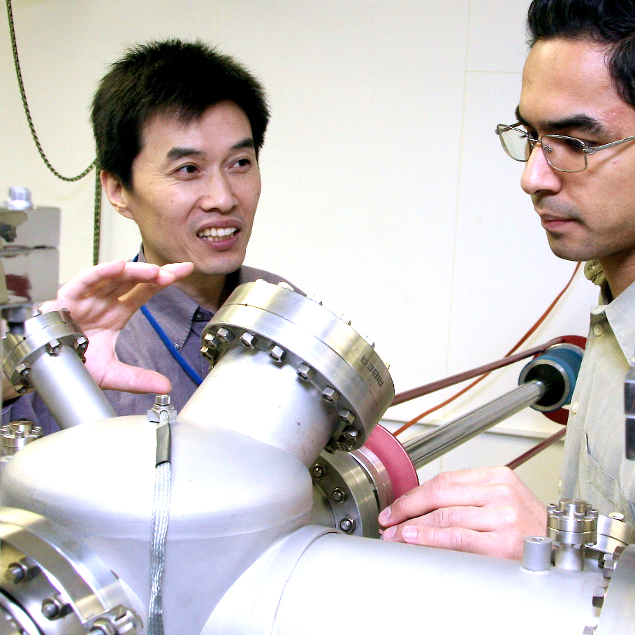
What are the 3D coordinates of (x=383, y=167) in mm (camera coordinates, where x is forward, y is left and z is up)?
(2568, -239, 539)

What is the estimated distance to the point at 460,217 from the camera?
2.49 meters

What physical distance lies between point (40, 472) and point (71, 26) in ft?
9.59

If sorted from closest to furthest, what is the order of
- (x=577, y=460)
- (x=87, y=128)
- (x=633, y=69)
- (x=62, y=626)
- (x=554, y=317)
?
(x=62, y=626)
(x=633, y=69)
(x=577, y=460)
(x=554, y=317)
(x=87, y=128)

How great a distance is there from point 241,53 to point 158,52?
4.46 feet

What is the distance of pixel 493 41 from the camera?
7.86 feet

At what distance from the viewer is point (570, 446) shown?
1.19m

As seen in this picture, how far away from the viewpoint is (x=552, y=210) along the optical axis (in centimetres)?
104

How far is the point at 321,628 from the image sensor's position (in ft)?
1.45

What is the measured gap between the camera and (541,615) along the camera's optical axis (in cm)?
42

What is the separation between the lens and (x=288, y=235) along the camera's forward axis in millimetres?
2729

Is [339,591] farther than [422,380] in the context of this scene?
No

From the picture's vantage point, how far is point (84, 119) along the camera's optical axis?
297 cm

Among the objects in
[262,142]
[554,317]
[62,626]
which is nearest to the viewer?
[62,626]

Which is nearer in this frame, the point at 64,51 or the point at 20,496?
the point at 20,496

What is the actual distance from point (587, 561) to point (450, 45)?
2247 mm

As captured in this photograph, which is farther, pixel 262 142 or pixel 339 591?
pixel 262 142

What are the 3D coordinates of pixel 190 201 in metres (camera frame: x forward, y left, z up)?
(1.39, 0.25, 0.23)

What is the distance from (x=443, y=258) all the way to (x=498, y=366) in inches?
36.3

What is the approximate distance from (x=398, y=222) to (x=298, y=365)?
2.05 metres

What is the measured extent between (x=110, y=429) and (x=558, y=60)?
0.81 meters

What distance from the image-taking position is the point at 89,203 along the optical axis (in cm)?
299

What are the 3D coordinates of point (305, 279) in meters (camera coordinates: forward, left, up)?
(2.71, 0.05, 0.14)
